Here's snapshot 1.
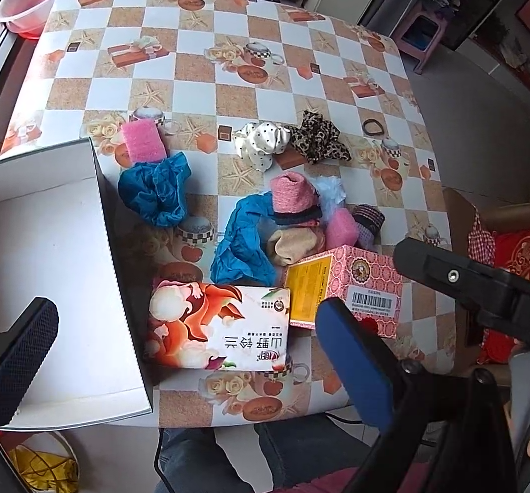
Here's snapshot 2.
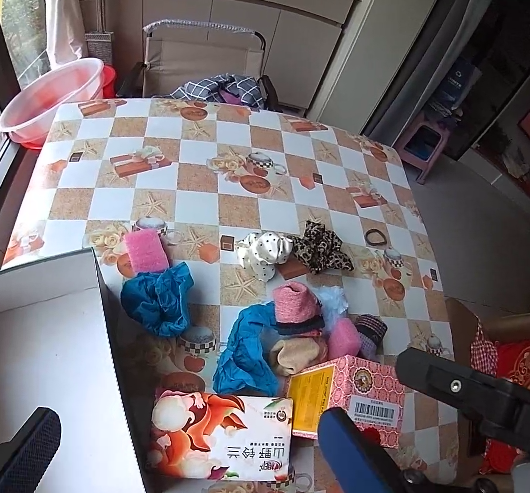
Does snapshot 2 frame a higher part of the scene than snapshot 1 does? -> yes
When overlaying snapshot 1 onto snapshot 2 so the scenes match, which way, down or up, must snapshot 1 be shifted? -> down
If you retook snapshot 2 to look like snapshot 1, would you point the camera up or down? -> down
